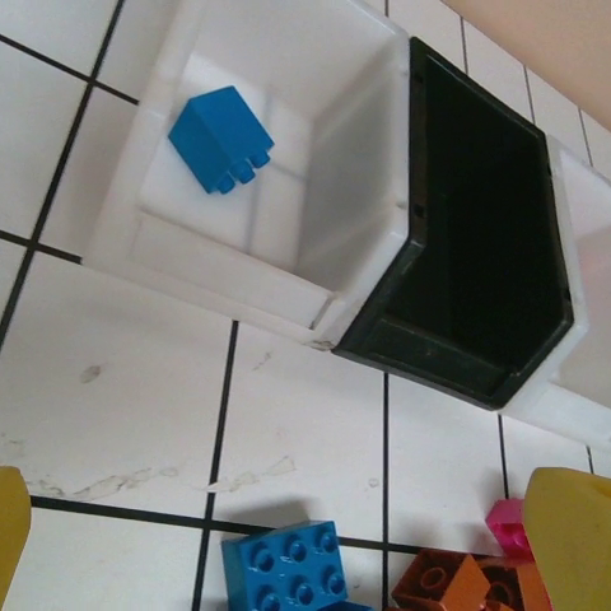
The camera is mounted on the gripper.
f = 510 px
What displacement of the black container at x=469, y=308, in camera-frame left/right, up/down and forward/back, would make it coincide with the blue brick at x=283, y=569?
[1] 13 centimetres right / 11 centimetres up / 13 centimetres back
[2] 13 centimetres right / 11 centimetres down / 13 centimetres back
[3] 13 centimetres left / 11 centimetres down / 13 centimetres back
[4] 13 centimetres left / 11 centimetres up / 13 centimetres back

3

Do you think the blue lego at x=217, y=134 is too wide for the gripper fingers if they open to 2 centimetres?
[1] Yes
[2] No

1

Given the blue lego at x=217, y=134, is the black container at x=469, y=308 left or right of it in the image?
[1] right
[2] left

1

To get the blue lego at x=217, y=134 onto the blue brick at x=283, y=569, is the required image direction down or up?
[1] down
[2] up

1

